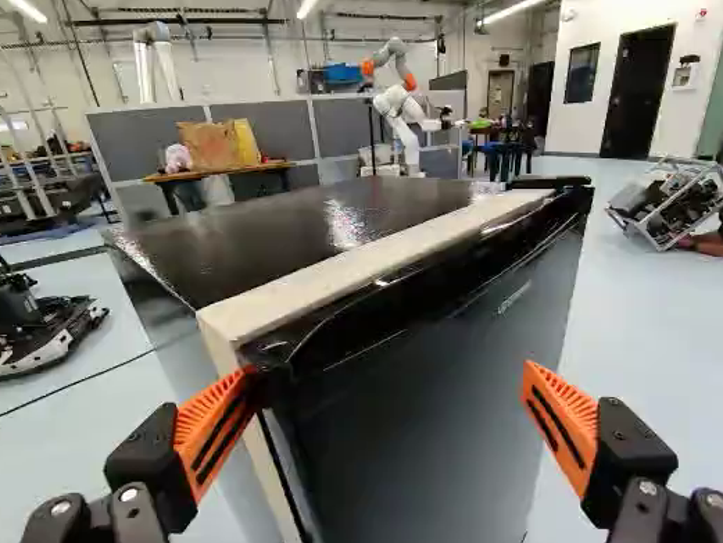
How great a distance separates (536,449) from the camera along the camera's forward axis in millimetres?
531

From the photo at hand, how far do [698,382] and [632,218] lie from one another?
1.556 meters

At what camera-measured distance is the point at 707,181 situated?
1907mm

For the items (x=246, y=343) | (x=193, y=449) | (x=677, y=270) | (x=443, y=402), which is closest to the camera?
(x=193, y=449)

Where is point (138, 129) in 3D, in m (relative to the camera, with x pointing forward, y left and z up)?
(2.651, 1.625, 1.027)

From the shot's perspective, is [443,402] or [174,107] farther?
[174,107]

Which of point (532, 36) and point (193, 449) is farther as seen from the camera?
point (532, 36)

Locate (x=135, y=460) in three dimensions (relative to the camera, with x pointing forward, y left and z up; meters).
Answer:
(0.110, 0.074, -0.062)

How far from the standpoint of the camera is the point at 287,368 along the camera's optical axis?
0.140m

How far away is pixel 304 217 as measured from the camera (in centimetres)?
36.5

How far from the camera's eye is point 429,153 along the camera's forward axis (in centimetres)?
381.0

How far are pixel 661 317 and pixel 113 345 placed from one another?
2703 millimetres

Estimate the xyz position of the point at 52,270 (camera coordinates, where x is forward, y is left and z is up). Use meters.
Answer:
(3.174, 2.752, 0.001)

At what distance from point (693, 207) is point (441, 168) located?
244.9cm

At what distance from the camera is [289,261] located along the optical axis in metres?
0.241

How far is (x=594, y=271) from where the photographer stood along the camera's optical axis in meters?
1.930

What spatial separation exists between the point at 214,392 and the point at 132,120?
3.147m

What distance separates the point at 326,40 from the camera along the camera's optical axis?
7.139 metres

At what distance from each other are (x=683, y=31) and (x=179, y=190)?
720.6cm

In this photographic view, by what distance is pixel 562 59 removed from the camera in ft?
21.274

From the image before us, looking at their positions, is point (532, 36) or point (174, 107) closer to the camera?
point (174, 107)

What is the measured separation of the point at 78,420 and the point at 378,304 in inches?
62.47

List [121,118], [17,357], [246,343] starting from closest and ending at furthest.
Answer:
[246,343] → [17,357] → [121,118]
